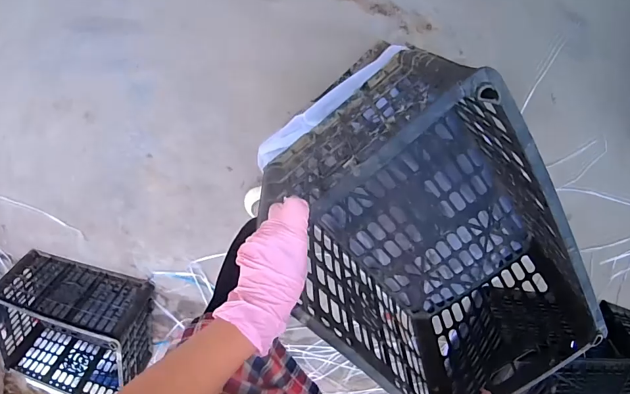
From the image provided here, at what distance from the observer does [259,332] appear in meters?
0.352

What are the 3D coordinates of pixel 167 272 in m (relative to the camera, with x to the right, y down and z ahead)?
(-0.453, 0.230, 1.175)

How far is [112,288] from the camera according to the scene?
3.613ft

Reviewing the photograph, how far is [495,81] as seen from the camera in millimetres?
347

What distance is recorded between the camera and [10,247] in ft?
3.643

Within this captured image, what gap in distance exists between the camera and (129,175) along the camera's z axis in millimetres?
1006

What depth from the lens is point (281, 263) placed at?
0.383 meters

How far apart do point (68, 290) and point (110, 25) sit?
0.774 m

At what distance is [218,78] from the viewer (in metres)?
0.882

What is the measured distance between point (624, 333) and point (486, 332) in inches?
31.81

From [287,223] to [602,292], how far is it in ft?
4.410

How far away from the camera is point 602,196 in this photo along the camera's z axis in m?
0.992

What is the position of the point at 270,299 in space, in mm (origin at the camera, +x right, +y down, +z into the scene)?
(-41, 96, 368)

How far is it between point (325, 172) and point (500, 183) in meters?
0.326

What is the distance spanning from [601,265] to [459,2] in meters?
0.955

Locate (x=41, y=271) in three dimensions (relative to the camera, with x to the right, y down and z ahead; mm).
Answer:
(-880, 225, 1074)

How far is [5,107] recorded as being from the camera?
87.5cm
